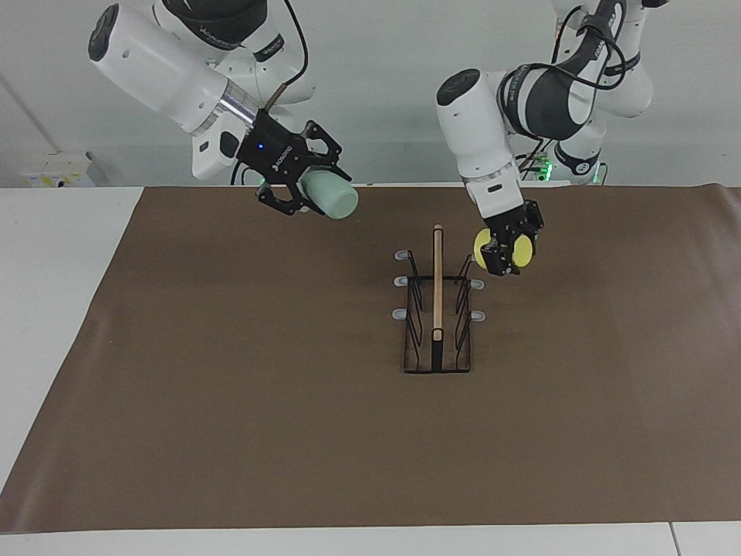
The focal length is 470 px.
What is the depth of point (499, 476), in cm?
83.3
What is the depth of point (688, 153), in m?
2.006
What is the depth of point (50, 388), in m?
0.905
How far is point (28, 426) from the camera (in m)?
0.860
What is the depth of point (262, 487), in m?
0.815
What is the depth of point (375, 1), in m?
1.458
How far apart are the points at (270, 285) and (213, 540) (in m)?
0.500
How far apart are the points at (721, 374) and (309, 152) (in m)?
0.883
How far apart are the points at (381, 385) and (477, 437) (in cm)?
20.7
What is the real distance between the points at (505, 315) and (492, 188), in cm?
39.4
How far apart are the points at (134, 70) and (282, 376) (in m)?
0.588
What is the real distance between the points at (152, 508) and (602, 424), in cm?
79.9
